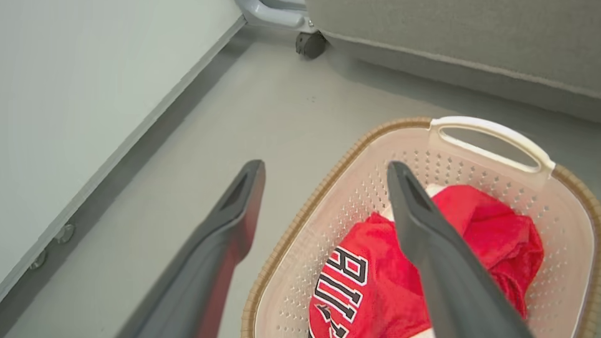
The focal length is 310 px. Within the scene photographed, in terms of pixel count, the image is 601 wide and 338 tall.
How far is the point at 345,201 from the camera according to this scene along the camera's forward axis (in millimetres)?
325

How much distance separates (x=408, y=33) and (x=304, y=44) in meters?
0.273

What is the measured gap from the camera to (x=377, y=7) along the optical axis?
0.385 m

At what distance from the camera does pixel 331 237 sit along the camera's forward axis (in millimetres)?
337

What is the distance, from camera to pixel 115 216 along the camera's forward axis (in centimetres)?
60.1

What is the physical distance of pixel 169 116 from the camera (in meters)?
0.705

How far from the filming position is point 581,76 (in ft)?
0.970

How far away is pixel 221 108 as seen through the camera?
2.160 ft

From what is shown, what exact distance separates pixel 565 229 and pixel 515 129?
21.8 centimetres

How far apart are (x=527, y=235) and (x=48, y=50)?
0.656 meters

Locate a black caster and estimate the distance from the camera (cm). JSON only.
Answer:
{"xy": [310, 45], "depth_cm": 62.3}

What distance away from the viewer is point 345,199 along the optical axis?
32.4cm

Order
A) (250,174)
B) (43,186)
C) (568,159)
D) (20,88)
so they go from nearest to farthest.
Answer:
(250,174), (568,159), (20,88), (43,186)

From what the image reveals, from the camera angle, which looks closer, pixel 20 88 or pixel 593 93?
pixel 593 93

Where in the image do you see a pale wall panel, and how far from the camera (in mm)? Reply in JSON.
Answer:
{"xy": [43, 65], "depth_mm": 446}

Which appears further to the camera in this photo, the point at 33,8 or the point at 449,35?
the point at 33,8

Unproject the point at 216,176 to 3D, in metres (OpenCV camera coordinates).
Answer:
(-0.152, 0.014, 0.567)

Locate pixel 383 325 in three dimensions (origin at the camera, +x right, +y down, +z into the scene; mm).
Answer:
(76, 144, 282)

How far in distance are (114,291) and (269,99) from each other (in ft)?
1.423
